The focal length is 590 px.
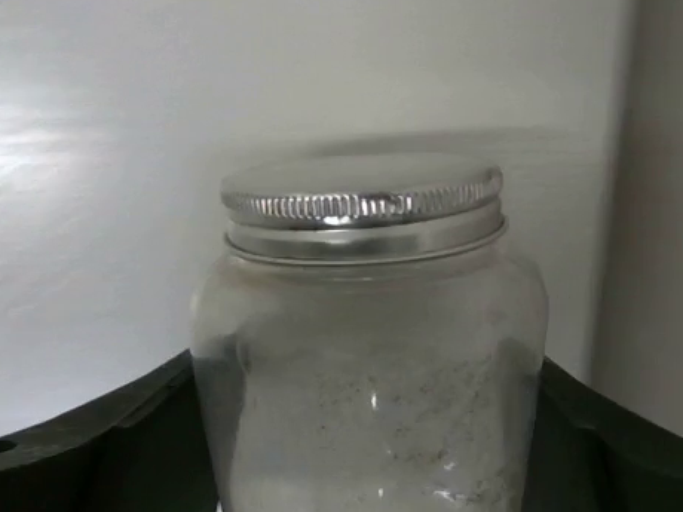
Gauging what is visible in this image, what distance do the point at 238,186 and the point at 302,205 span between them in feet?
0.117

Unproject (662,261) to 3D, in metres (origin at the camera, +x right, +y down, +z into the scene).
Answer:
(0.090, 0.002, 0.156)

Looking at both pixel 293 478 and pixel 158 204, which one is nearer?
pixel 293 478

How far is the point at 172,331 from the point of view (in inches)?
5.92

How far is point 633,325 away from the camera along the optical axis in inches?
6.40

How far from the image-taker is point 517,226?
155 millimetres

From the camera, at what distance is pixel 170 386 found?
105 mm

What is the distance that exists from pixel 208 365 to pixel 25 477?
0.052m

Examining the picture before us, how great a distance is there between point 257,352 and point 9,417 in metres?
0.085

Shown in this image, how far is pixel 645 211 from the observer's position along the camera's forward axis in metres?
0.155

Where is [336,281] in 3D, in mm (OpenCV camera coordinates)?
(-1, 5, 104)

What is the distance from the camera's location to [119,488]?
0.082m

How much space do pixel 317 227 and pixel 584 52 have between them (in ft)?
0.300

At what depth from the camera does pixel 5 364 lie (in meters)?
0.147

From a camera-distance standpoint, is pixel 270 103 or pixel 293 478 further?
pixel 270 103

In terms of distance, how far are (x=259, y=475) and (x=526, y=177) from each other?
0.325 feet

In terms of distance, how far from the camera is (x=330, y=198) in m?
0.103

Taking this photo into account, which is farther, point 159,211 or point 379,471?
point 159,211

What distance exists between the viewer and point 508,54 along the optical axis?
0.143 m

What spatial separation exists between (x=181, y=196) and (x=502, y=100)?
83mm

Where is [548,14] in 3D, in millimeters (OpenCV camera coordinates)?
(52, -60, 142)
